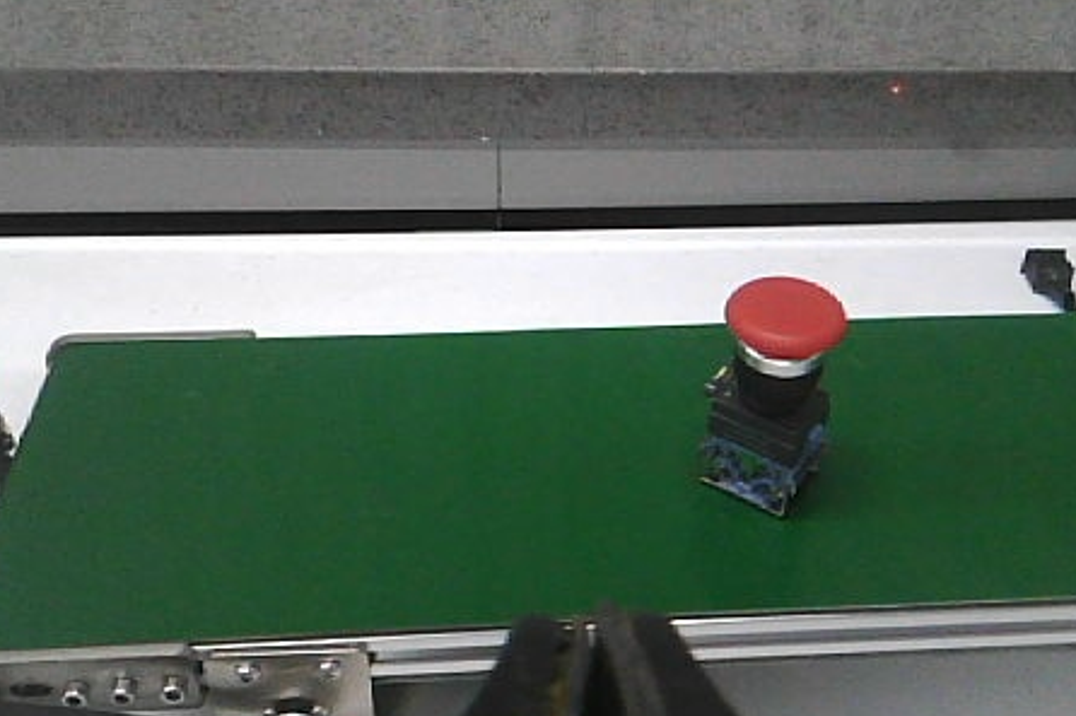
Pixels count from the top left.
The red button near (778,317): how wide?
37 mm
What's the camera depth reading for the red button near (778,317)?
369 mm
